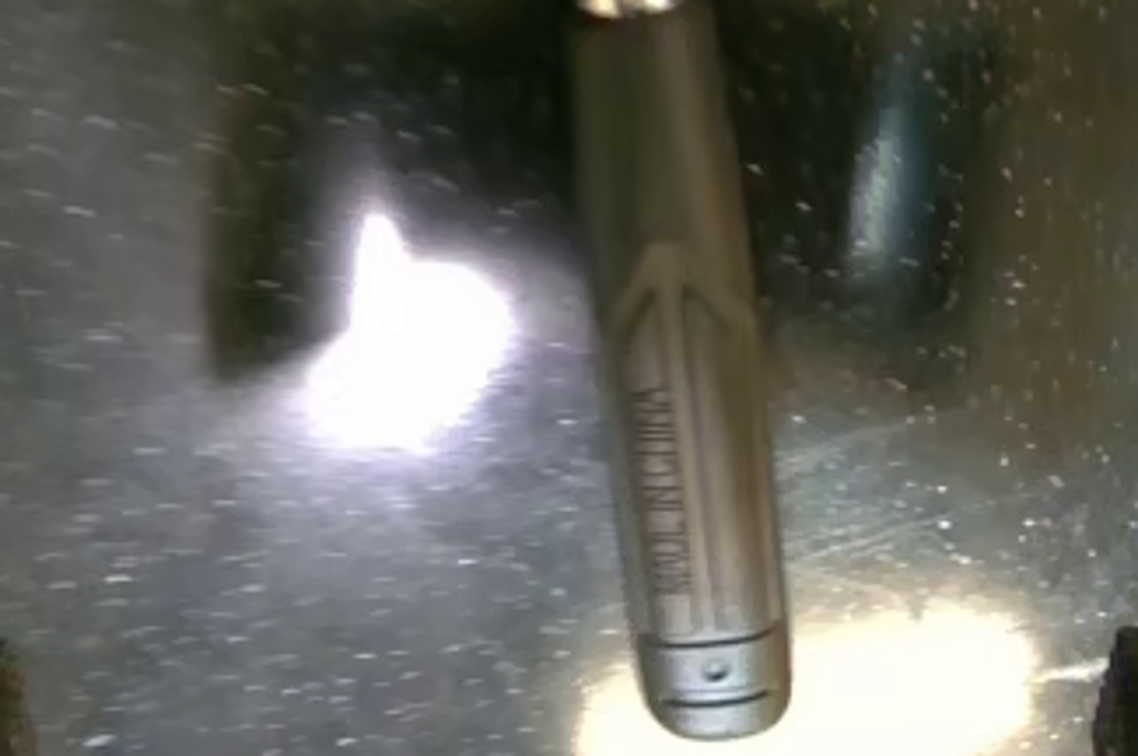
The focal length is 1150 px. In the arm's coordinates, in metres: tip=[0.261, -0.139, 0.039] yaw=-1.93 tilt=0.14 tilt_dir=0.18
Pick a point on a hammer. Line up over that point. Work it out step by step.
Hammer: pixel (656, 362)
Spot straight below the gripper: (595, 447)
Error right in the image ≈ 0.006 m
Error up in the image ≈ 0.017 m
Image right, in the arm's axes = (cos(yaw), sin(yaw)) = (cos(-1.93), sin(-1.93)) = (-0.352, -0.936)
Image up, in the arm's axes = (-sin(yaw), cos(yaw)) = (0.936, -0.352)
Move = error right × image right + error up × image up = 0.006 × (-0.352, -0.936) + 0.017 × (0.936, -0.352) = (0.014, -0.012) m
Goal = tip + move = (0.261, -0.139) + (0.014, -0.012) = (0.275, -0.151) m
Distance to move = √(0.014² + (-0.012)²) = 0.018 m
Lined up already (within 0.02 m)? 0.018 < 0.02, so yes
